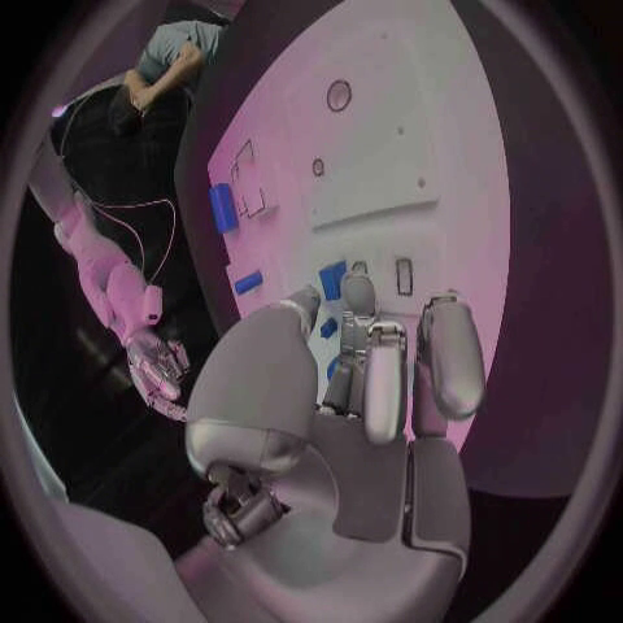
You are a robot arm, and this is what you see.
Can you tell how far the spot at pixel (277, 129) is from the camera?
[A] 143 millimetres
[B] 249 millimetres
A
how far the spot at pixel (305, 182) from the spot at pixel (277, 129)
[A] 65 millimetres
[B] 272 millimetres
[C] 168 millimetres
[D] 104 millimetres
A
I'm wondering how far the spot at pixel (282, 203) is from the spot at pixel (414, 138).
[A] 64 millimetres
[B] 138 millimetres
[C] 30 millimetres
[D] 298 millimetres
B
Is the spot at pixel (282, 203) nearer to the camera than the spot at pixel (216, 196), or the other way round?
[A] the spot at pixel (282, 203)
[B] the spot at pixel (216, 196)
A
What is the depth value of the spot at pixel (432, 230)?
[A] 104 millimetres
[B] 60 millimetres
A
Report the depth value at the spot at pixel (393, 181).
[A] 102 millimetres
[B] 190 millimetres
A
